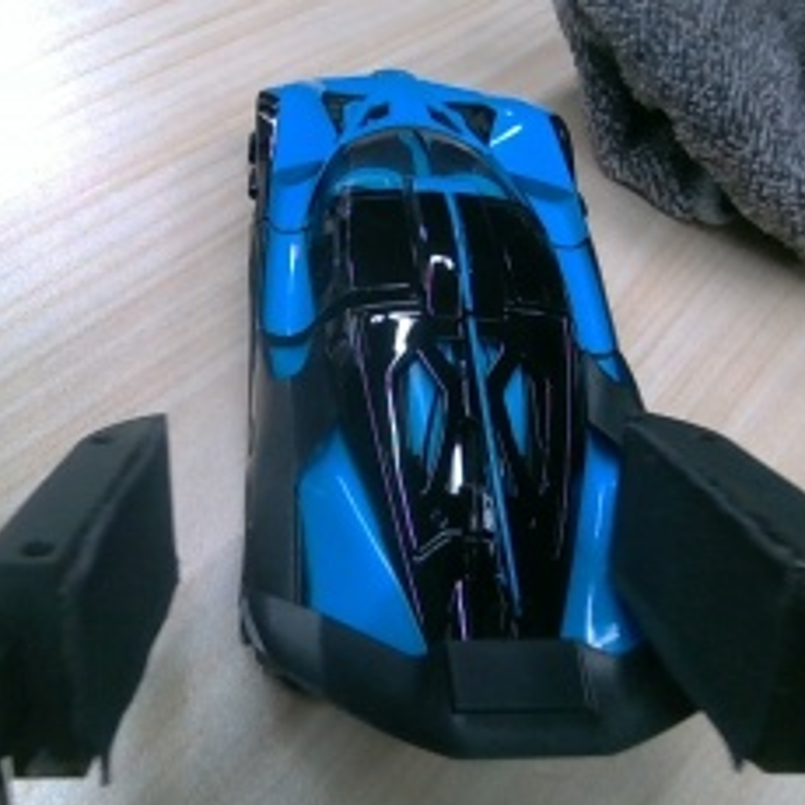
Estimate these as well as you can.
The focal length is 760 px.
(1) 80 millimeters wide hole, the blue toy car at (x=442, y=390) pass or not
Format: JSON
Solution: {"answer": true}
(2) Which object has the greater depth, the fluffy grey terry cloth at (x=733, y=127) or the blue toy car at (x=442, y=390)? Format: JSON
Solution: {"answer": "fluffy grey terry cloth"}
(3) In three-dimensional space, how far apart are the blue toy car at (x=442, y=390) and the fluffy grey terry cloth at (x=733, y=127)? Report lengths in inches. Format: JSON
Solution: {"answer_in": 4.1}
